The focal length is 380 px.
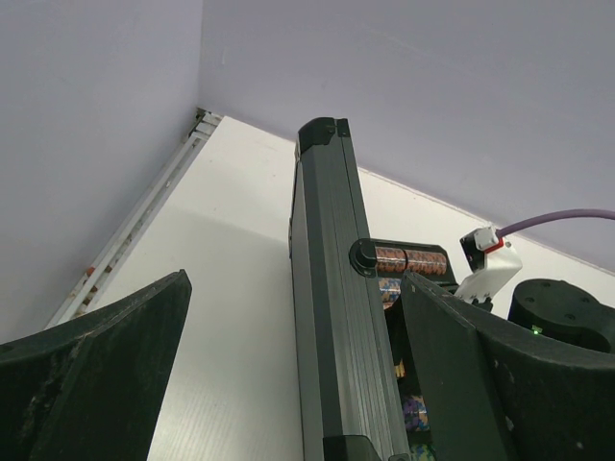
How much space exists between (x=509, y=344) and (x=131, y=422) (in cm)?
9.8

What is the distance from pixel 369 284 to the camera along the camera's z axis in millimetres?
268

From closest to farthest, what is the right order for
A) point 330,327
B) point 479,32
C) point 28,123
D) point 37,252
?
point 330,327 → point 28,123 → point 37,252 → point 479,32

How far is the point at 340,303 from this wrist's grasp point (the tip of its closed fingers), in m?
0.115

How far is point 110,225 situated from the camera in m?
0.527

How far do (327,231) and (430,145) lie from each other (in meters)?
0.446

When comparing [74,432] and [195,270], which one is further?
[195,270]

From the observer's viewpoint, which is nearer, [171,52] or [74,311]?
[74,311]

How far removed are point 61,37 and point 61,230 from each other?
0.203m

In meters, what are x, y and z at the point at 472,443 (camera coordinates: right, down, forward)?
(0.037, 0.048, 0.086)

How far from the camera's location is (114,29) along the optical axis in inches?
15.32

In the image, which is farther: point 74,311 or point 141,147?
point 141,147

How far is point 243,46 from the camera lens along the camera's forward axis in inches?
24.02

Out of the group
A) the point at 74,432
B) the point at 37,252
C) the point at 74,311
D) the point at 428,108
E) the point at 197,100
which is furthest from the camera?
the point at 197,100

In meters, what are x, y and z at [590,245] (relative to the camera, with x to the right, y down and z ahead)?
(0.556, 0.020, 0.737)

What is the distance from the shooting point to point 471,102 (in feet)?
1.928

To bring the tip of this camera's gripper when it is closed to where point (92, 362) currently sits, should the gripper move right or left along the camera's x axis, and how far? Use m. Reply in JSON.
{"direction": "left", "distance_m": 0.043}

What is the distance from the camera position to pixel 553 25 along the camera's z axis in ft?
1.600

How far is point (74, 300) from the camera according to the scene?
470 mm

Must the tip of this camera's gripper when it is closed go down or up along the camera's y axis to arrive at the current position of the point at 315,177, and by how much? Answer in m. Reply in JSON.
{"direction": "up", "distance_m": 0.069}

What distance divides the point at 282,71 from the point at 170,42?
182 millimetres

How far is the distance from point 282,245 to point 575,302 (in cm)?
38.6

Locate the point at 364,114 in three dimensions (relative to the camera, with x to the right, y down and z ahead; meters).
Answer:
(0.094, -0.208, 0.648)

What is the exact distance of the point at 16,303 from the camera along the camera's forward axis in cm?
38.9

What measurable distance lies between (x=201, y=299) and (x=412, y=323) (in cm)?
40.1

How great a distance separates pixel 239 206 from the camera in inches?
23.46

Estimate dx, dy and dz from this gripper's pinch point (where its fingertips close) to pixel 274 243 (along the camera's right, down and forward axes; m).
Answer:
(-0.048, -0.006, 0.425)
